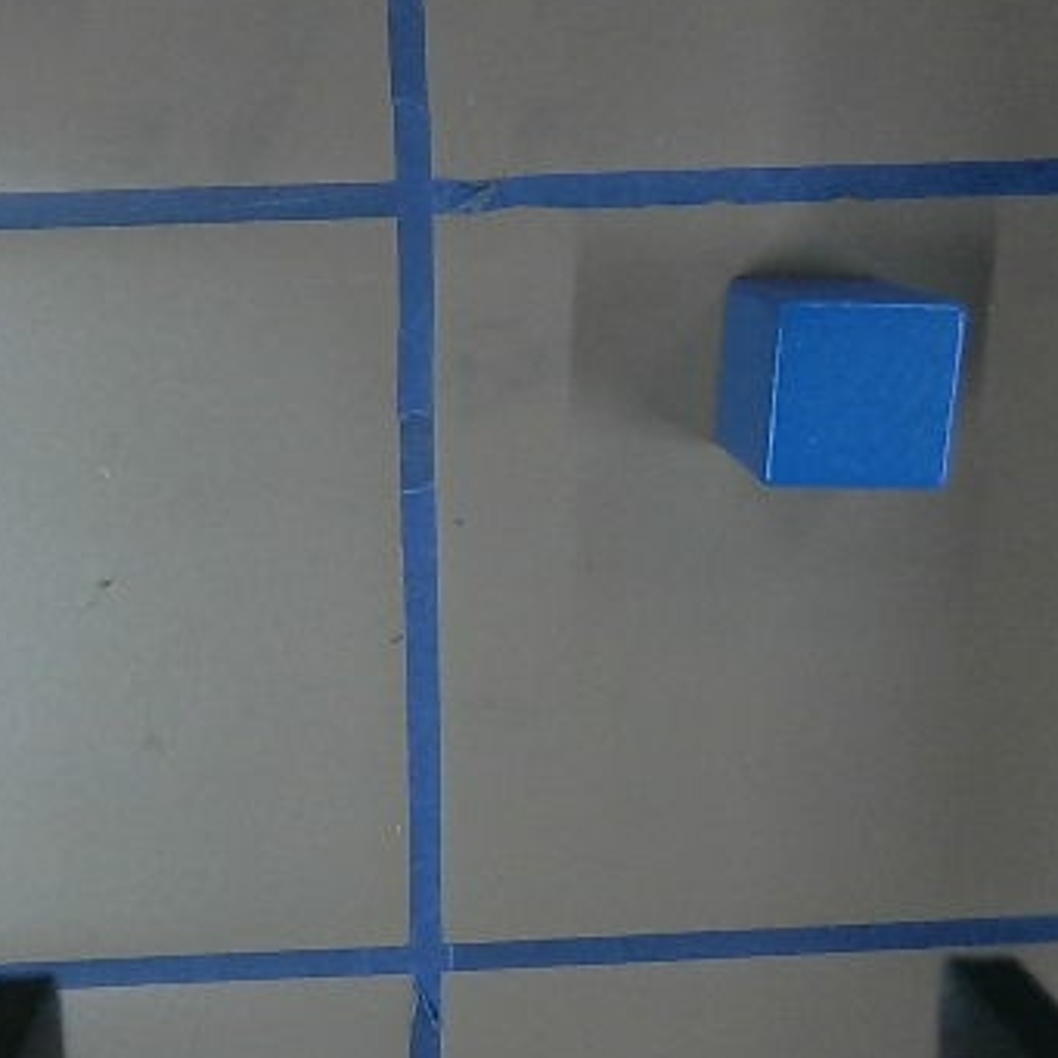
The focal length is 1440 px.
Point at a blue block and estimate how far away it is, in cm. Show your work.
Pixel: (836, 398)
Edge pixels: (722, 379), (958, 387)
Size in the image = √((958 - 722)² + (387 - 379)²) = 236 px
Real size ≈ 6.3 cm
Distance = focal length × real size / size in the image = 1440 × 6.3 / 236 = 38.4 cm
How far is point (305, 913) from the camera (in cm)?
45.5
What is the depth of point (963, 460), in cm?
42.8
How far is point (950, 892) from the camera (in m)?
0.462
